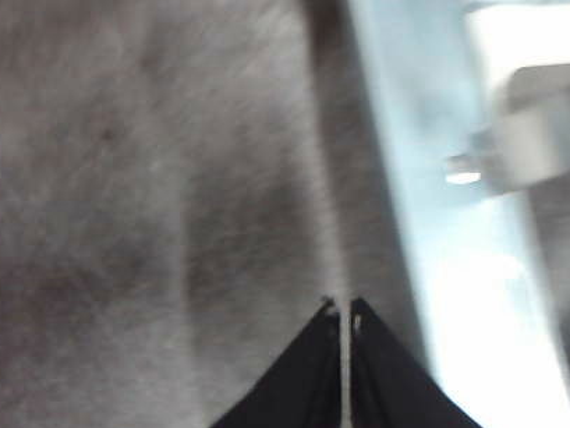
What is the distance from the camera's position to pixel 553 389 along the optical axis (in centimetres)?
13.3

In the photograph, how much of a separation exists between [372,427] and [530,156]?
8.5cm

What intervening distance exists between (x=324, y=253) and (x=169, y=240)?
0.129 feet

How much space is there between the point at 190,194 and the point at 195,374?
42mm

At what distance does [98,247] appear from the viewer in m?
0.15

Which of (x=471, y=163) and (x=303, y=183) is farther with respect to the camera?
(x=303, y=183)

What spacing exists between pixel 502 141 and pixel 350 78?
0.05 m

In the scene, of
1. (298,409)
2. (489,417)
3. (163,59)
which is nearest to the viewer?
(298,409)

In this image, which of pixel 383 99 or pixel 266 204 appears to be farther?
pixel 266 204

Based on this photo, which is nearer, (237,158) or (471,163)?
(471,163)

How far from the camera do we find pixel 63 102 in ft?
0.48

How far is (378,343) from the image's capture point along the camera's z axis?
9.9 cm

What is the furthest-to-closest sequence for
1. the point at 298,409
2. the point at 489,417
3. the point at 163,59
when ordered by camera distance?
1. the point at 163,59
2. the point at 489,417
3. the point at 298,409

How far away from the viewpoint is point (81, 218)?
14.6cm

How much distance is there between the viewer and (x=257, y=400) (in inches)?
3.37

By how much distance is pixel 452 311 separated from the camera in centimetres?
12.7

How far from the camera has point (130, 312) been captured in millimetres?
148

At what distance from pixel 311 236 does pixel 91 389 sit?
6.1 centimetres

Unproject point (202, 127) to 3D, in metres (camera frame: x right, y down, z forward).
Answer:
(-0.020, -0.021, 0.158)

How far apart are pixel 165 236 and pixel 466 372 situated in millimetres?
74

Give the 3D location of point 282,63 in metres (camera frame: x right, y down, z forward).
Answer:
(-0.001, -0.040, 0.167)

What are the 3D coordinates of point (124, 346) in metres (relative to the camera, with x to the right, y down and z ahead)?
(-0.035, 0.029, 0.146)

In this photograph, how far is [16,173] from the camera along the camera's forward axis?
0.14 metres
